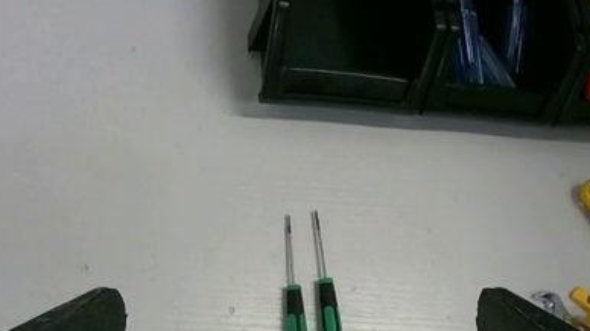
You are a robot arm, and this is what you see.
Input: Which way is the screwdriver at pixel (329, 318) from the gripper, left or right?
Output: Right.
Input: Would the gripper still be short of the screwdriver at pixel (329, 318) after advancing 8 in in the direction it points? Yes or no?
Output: no
